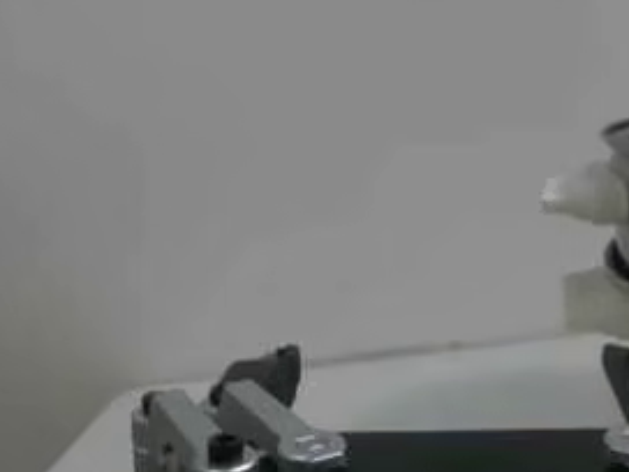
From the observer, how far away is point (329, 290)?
2.420 feet

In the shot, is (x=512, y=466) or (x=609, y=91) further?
(x=609, y=91)

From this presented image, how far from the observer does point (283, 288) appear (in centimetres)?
74.2

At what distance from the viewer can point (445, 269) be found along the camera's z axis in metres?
0.719

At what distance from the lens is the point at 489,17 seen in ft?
2.155

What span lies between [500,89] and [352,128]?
140mm

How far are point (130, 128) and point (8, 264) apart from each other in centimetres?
18.1

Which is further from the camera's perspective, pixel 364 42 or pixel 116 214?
pixel 116 214

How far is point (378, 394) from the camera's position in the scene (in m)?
0.663

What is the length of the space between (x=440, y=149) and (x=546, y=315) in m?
0.192

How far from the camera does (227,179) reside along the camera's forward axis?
28.47 inches

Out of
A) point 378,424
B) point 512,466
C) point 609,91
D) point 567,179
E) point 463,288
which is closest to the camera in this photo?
point 512,466

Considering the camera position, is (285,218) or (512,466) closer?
(512,466)

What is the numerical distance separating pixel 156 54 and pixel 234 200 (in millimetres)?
150

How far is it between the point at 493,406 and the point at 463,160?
222 mm

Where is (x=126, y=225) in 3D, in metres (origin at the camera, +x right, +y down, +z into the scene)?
(-0.174, -0.011, 0.746)

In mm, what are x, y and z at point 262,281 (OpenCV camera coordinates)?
(-47, 42, 743)

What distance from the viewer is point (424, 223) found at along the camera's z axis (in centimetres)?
71.0

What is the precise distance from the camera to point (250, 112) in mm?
705

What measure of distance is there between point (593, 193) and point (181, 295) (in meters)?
0.478

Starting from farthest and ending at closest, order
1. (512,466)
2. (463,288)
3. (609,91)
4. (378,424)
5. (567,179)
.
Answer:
(463,288) > (609,91) > (378,424) > (567,179) > (512,466)

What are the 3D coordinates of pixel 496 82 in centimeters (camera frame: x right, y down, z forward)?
(16.6, -14.0, 67.0)

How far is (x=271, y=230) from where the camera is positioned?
2.395 feet
